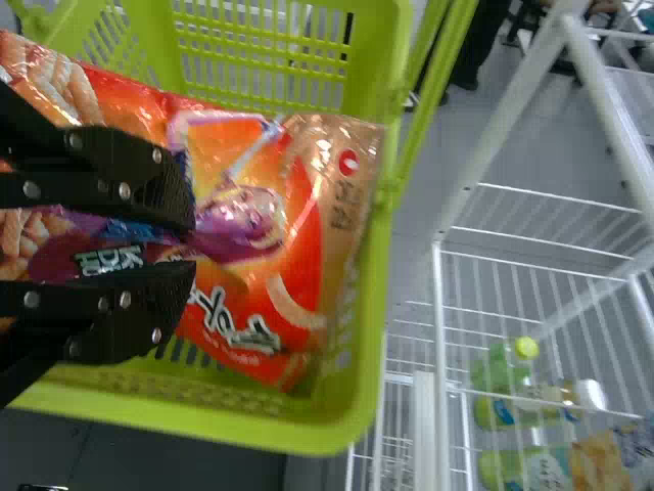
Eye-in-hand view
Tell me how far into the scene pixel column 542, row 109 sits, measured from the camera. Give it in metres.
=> 1.921 m
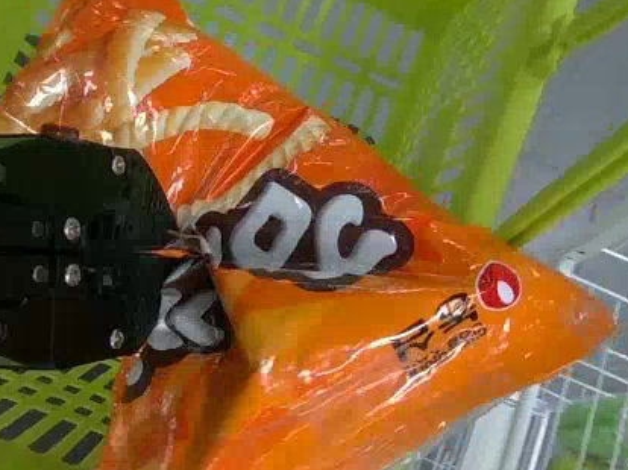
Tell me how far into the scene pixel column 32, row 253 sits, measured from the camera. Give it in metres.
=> 0.127 m
